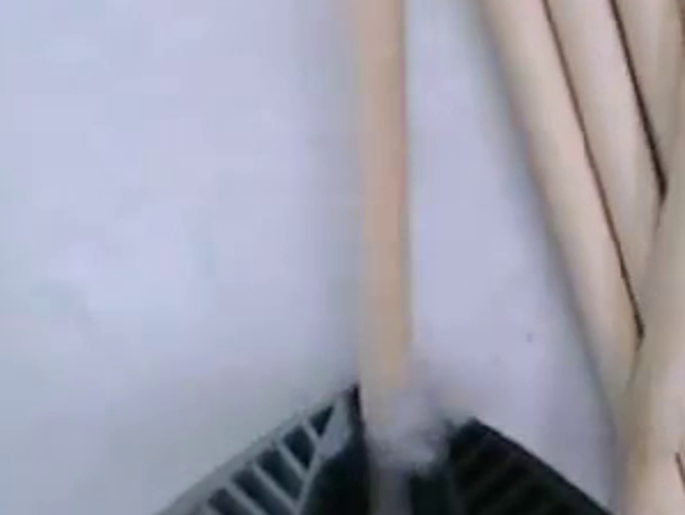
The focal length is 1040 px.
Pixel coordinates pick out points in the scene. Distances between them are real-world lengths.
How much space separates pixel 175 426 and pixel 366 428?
2.4 cm

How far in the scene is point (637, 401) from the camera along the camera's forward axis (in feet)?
0.40

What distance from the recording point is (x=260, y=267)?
0.398 ft

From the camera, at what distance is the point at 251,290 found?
12.3 centimetres

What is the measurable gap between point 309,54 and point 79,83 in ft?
0.08

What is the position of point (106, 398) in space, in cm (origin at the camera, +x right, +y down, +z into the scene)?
(-2.8, 1.7, 13.0)

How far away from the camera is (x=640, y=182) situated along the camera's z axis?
0.11m

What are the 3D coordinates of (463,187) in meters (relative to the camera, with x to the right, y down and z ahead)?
(0.014, -0.008, 0.116)

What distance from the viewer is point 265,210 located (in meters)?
0.12

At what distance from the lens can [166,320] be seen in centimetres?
12.5

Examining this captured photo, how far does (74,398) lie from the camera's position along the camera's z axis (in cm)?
13.0

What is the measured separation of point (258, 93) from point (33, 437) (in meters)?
0.05

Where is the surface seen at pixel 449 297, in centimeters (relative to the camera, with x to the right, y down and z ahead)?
(1.3, 0.5, 12.1)

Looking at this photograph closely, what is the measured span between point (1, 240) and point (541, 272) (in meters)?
0.06

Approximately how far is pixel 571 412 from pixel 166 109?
60 mm

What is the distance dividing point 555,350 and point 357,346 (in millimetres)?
24

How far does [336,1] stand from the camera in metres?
0.11

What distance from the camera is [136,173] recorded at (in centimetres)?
11.8
